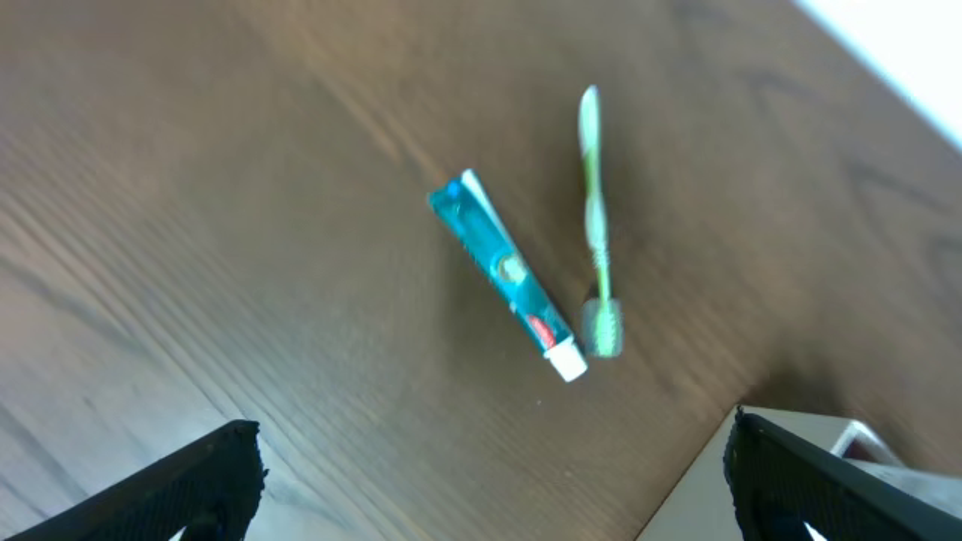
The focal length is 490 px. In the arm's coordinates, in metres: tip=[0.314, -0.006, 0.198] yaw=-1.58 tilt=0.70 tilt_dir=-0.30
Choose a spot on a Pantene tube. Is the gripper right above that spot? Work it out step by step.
Pantene tube: pixel (459, 202)
Going straight down, the gripper lands at: (400, 395)
Gap right in the picture ≈ 0.031 m
Gap up in the picture ≈ 0.120 m
Picture right, in the arm's axes = (cos(yaw), sin(yaw)) = (cos(-1.58), sin(-1.58)) = (-0.009, -1.000)
Picture up, in the arm's axes = (-sin(yaw), cos(yaw)) = (1.000, -0.009)
Move = gap right × picture right + gap up × picture up = 0.031 × (-0.009, -1.000) + 0.120 × (1.000, -0.009) = (0.120, -0.032) m
Target = tip + move = (0.314, -0.006) + (0.120, -0.032) = (0.434, -0.038) m
Distance to move = √(0.120² + (-0.032)²) = 0.124 m
Lined up (within 0.02 m)? 0.124 ≥ 0.02, so no
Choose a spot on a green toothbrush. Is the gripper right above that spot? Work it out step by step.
Green toothbrush: pixel (603, 329)
Going straight down, the gripper lands at: (400, 395)
Gap right in the picture ≈ 0.122 m
Gap up in the picture ≈ 0.041 m
Picture right, in the arm's axes = (cos(yaw), sin(yaw)) = (cos(-1.58), sin(-1.58)) = (-0.009, -1.000)
Picture up, in the arm's axes = (-sin(yaw), cos(yaw)) = (1.000, -0.009)
Move = gap right × picture right + gap up × picture up = 0.122 × (-0.009, -1.000) + 0.041 × (1.000, -0.009) = (0.040, -0.122) m
Target = tip + move = (0.314, -0.006) + (0.040, -0.122) = (0.354, -0.128) m
Distance to move = √(0.040² + (-0.122)²) = 0.128 m
Lined up (within 0.02 m)? 0.128 ≥ 0.02, so no
